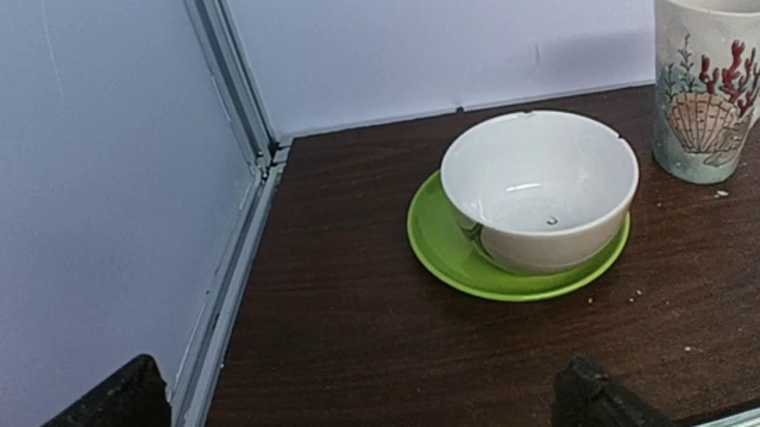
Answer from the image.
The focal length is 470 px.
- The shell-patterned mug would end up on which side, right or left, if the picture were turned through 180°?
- left
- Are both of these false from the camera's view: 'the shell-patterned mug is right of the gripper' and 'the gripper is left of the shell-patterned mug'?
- no
